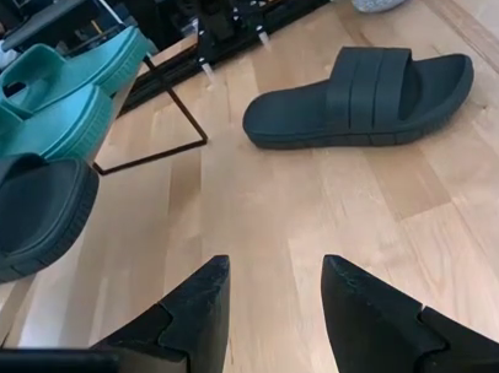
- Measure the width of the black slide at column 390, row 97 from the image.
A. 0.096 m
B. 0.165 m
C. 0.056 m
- A. 0.096 m
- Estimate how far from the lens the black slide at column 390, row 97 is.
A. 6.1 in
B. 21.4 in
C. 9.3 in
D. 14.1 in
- D. 14.1 in
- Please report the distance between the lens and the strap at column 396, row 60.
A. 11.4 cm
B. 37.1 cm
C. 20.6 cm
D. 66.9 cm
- B. 37.1 cm
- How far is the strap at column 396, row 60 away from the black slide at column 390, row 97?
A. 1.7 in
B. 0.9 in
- A. 1.7 in
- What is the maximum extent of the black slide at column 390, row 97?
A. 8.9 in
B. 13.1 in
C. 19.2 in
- A. 8.9 in
